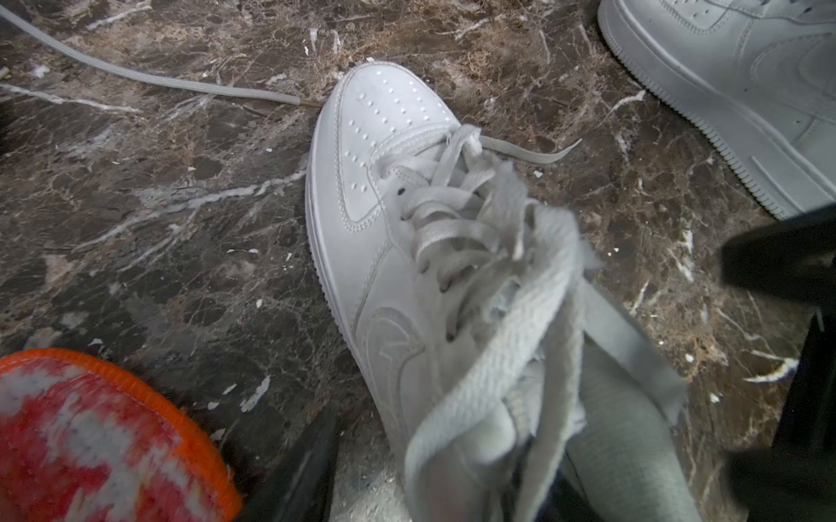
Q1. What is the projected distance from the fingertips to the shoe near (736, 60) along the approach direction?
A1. 21.5 centimetres

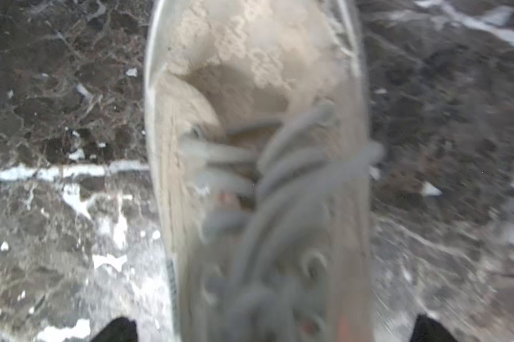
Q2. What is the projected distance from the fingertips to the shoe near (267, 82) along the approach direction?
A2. 6.6 centimetres

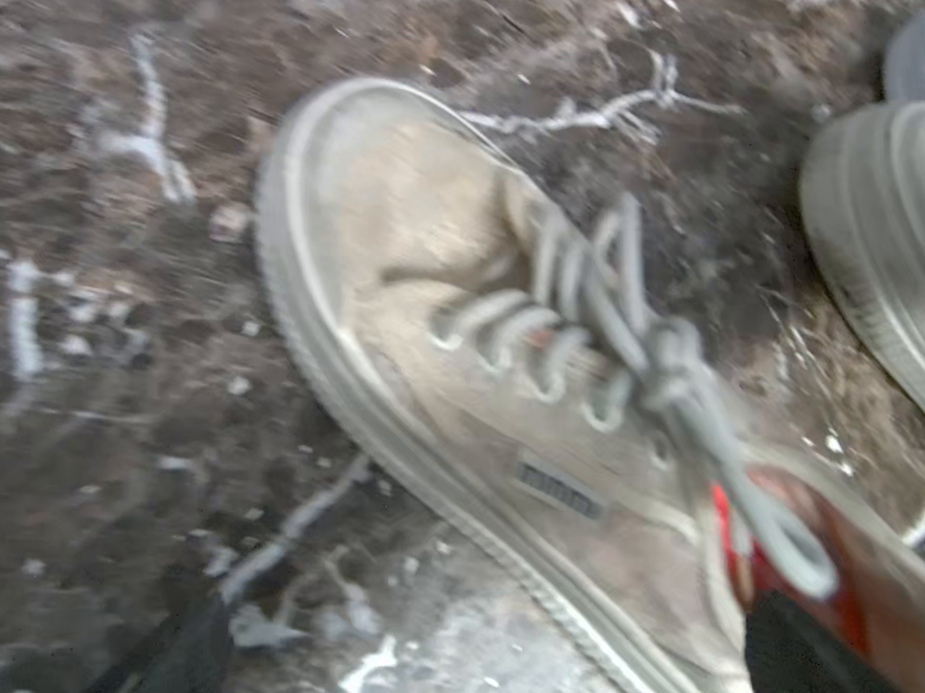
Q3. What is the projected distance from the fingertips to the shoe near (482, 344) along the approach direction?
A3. 6.4 centimetres

